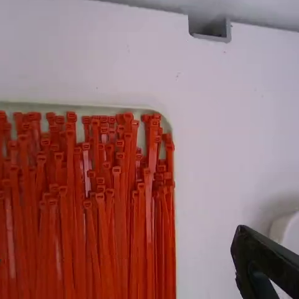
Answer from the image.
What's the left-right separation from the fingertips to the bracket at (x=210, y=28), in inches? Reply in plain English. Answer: The side offset from the fingertips to the bracket at (x=210, y=28) works out to 5.6 in to the right.
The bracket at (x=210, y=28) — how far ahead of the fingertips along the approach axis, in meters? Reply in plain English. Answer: For the fingertips to be even with the bracket at (x=210, y=28), the arm must advance 0.328 m.
